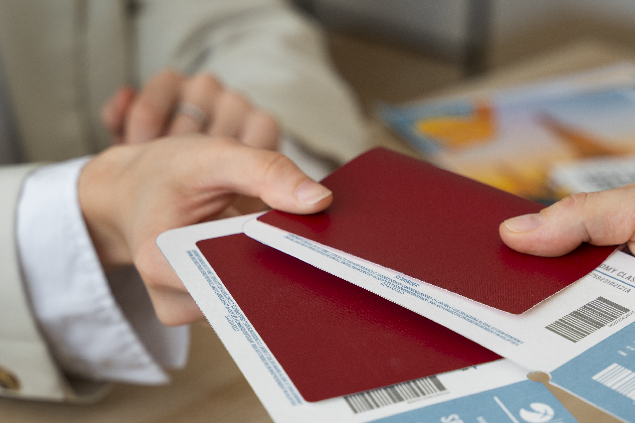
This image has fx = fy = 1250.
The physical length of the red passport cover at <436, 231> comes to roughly thirteen centimetres.
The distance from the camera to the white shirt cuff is fifty-nine centimetres.
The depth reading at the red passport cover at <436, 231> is forty-nine centimetres.
